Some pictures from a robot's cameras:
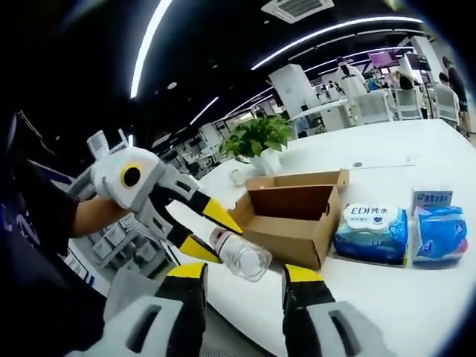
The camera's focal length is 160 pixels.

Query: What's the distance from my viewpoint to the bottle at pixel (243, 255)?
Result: I'd estimate 4.3 in.
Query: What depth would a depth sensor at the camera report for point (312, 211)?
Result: Depth: 14.6 in.
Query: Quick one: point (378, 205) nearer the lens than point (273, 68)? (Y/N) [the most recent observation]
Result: Y
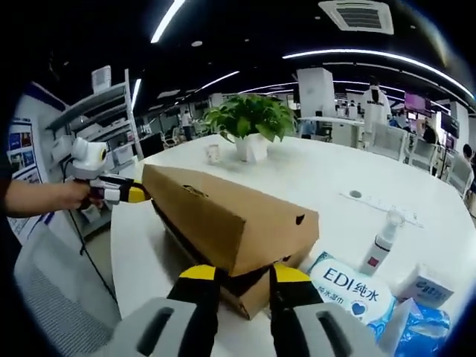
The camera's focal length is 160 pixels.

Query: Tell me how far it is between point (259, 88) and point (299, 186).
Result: It's about 258.8 in.
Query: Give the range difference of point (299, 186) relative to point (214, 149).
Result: -10.5 in.
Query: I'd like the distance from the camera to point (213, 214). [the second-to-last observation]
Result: About 6.4 in from the camera.
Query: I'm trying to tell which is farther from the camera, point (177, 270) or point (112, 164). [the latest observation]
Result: Point (112, 164) is deeper.
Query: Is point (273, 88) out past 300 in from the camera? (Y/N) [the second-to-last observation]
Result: N
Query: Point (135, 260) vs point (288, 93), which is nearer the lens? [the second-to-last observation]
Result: That's point (135, 260).
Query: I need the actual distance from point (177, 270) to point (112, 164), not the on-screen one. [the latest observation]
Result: Looks like 85.5 in.
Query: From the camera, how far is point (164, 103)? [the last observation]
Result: Close to 203.5 in.
